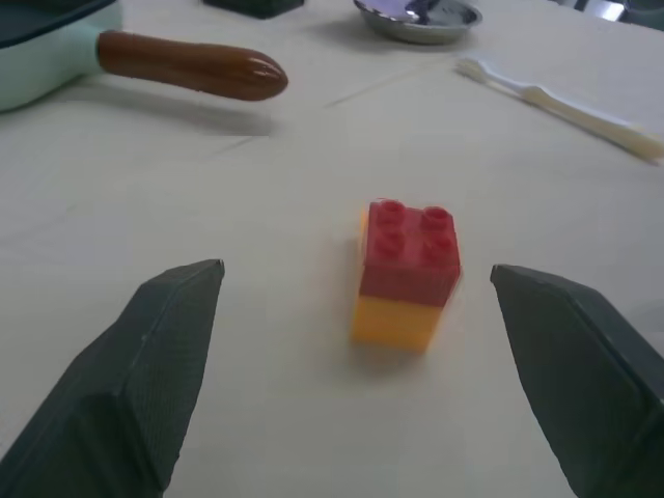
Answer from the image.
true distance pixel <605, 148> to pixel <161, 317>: 14.3 inches
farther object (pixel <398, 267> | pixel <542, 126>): pixel <542, 126>
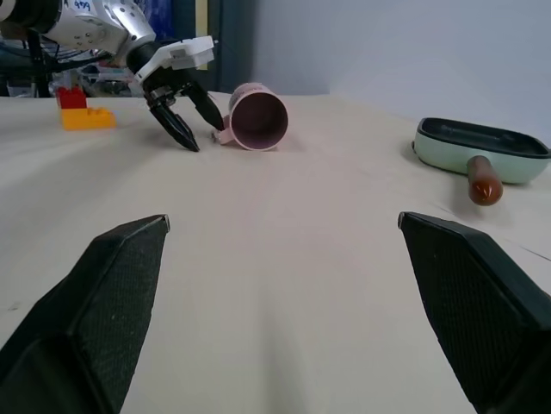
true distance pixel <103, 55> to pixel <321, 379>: 17.8 inches
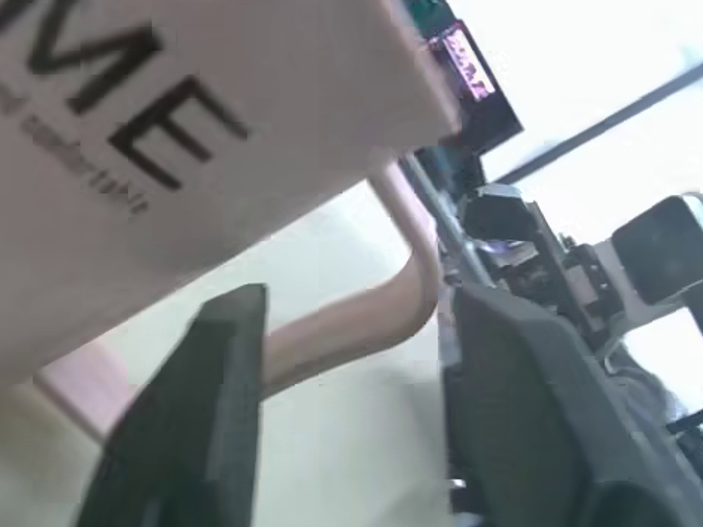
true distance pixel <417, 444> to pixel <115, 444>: 9.0 inches
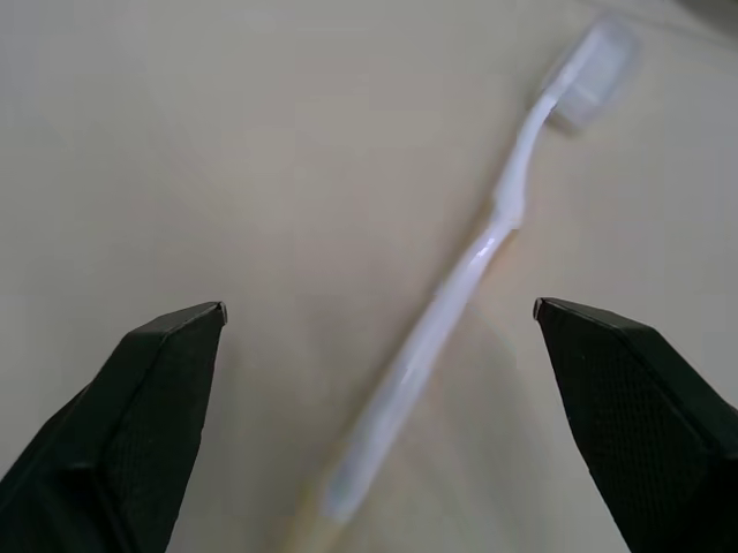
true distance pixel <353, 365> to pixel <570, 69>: 5.1 inches
